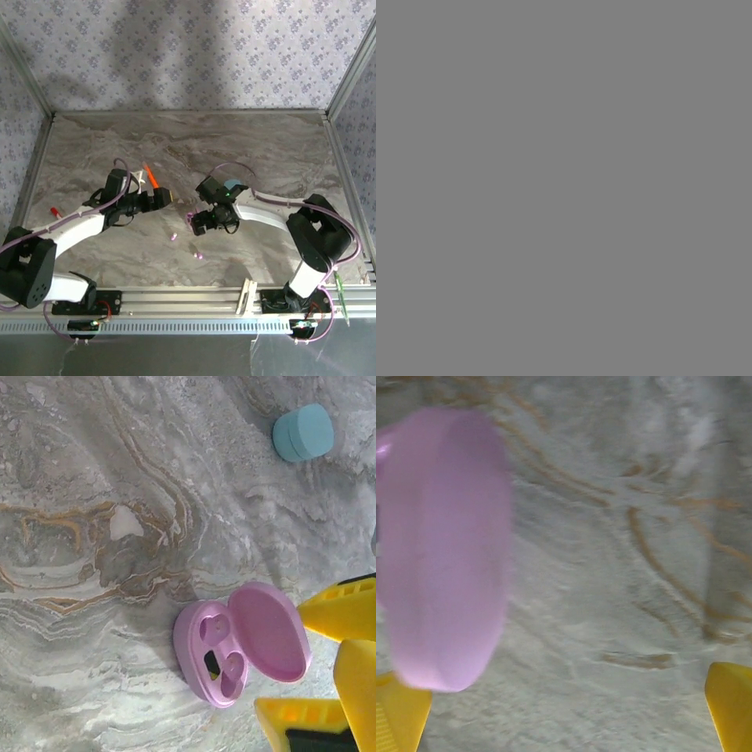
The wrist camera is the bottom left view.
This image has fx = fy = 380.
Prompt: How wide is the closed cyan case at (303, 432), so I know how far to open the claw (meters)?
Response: It's about 0.038 m across.

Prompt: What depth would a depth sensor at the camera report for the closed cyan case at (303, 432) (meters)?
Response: 0.279 m, roughly.

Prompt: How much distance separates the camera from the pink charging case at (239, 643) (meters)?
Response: 0.215 m.

